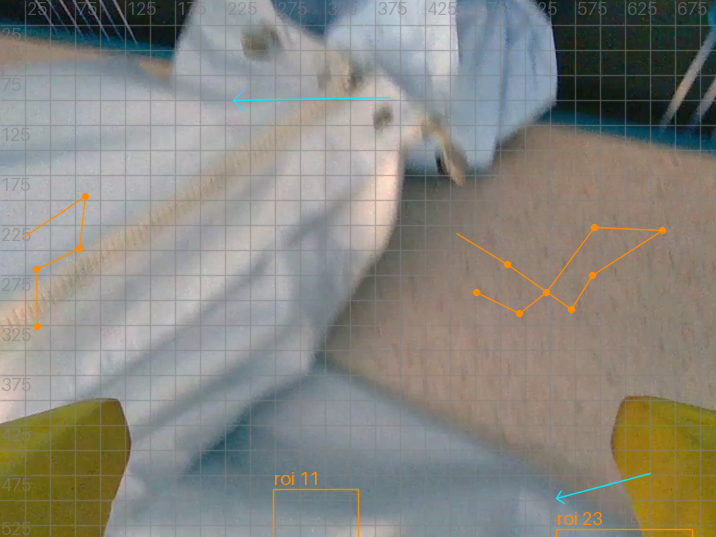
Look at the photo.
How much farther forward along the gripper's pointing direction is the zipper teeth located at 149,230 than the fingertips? 15.1 centimeters.
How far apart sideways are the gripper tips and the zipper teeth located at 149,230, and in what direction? Left 10.8 centimeters.
